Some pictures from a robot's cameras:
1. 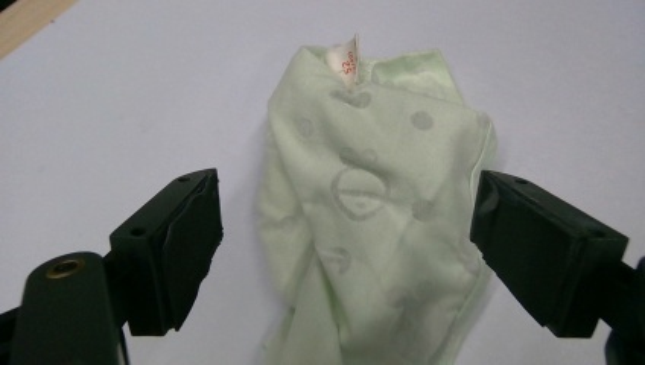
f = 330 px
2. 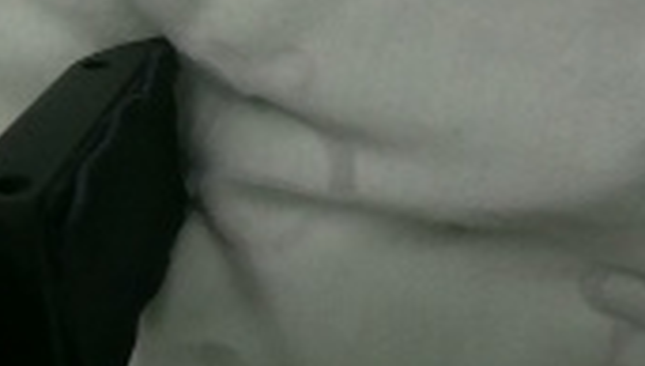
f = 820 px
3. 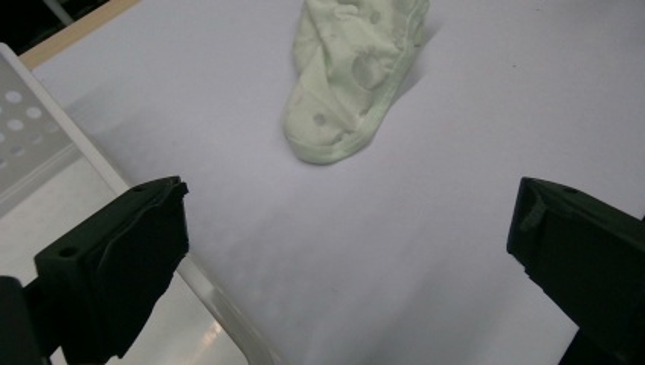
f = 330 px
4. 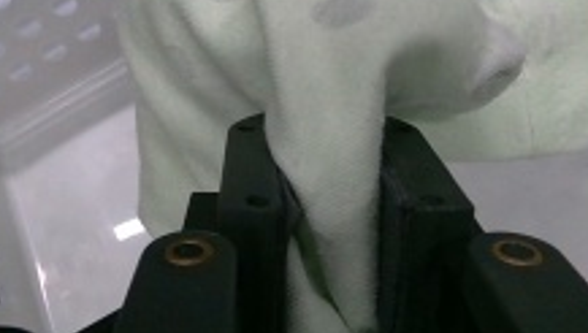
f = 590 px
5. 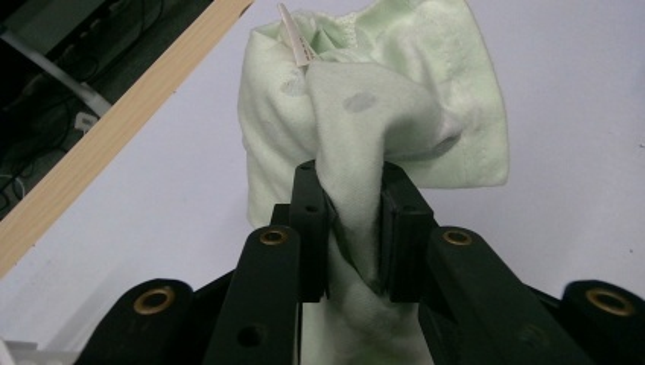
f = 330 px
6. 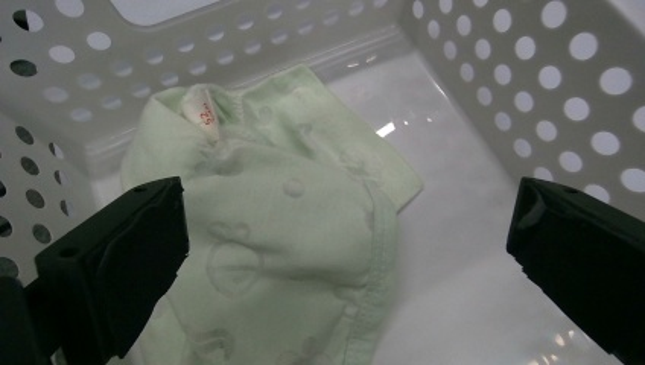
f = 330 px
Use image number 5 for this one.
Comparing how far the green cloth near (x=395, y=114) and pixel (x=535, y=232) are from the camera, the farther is pixel (x=535, y=232).
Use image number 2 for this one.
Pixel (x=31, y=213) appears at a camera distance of 6.7 cm.
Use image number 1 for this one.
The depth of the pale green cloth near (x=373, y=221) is 12.3 cm.
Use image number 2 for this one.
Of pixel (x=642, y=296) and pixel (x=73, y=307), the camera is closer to pixel (x=73, y=307).
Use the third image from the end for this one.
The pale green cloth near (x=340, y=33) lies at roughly 9.2 cm from the camera.
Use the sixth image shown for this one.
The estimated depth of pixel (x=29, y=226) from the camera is 11.7 cm.
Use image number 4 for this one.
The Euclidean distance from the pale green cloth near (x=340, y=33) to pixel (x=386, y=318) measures 4.4 cm.
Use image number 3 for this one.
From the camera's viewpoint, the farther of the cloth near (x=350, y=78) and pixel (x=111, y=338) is the cloth near (x=350, y=78).
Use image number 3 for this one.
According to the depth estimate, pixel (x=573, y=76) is 22.5 cm from the camera.
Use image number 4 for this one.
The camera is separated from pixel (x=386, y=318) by 8.8 cm.
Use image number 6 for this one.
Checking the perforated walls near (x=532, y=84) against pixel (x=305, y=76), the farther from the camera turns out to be pixel (x=305, y=76).
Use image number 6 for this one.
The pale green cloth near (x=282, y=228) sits 13.6 cm from the camera.
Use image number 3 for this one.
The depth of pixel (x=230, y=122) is 25.9 cm.
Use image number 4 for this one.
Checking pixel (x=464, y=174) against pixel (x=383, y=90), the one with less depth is pixel (x=383, y=90).
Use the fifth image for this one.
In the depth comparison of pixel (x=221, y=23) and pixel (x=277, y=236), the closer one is pixel (x=277, y=236).
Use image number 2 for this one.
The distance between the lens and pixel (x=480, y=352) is 9.5 cm.
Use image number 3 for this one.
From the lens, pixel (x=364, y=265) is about 18.5 cm away.
